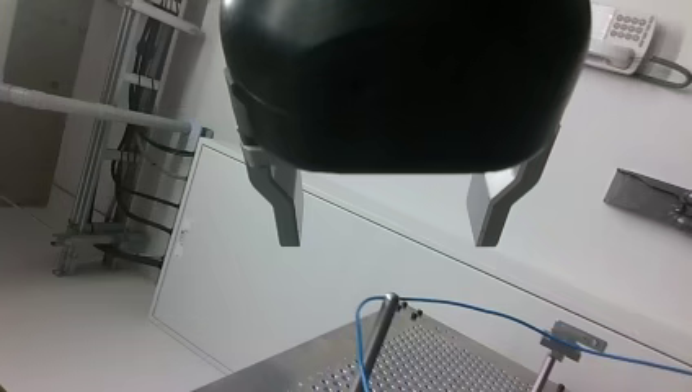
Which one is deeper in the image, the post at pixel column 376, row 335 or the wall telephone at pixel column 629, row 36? wall telephone
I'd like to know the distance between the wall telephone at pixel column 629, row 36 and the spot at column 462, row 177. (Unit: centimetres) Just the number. 56.8
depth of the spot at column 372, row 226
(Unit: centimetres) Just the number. 141.1
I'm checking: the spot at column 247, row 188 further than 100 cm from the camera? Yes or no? Yes
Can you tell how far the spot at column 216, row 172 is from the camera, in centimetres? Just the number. 169.1
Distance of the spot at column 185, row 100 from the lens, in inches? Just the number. 81.5
